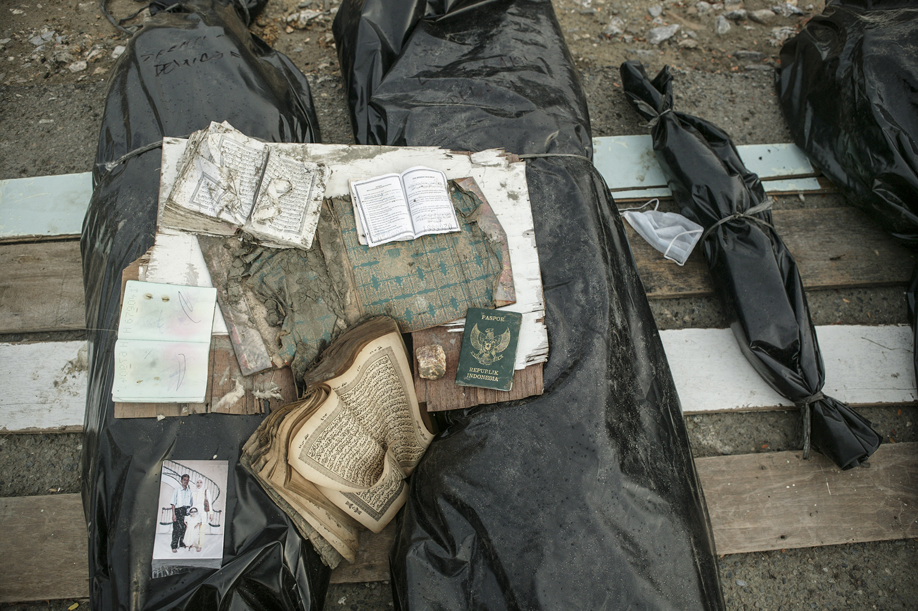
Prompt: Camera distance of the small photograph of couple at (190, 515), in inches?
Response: 31.4 in

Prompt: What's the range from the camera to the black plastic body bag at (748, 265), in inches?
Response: 41.0 in

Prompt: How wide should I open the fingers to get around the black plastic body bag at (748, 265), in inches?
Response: 5.8 in

